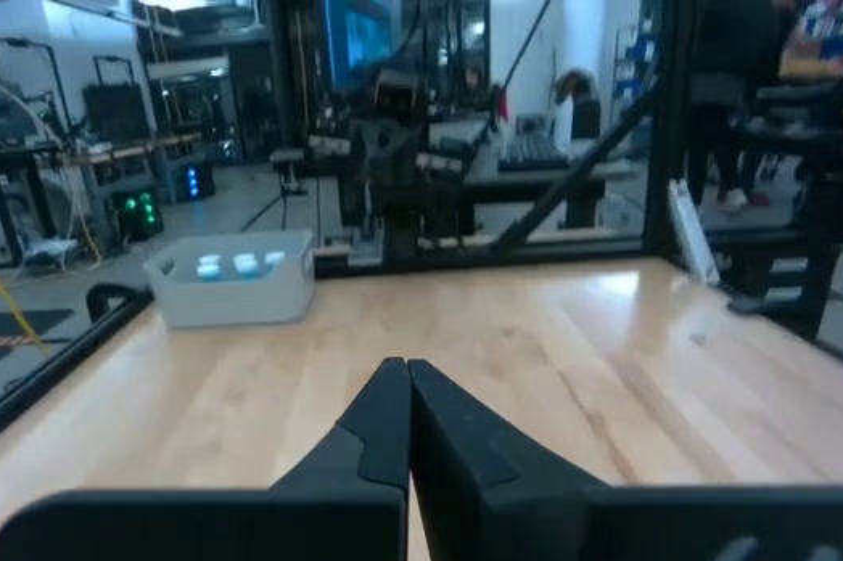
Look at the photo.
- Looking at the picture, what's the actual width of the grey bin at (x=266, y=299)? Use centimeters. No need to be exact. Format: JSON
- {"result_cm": 19}
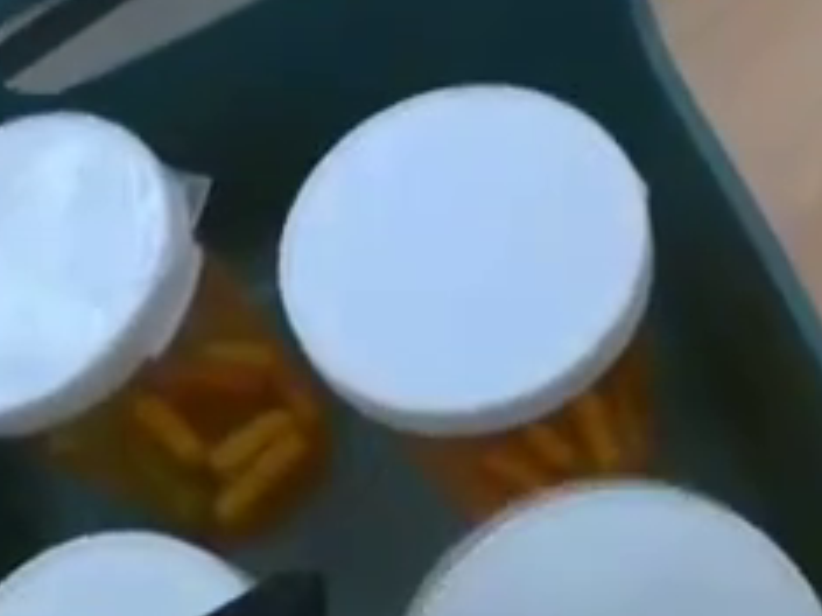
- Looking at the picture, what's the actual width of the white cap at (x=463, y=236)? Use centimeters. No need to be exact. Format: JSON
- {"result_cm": 4}
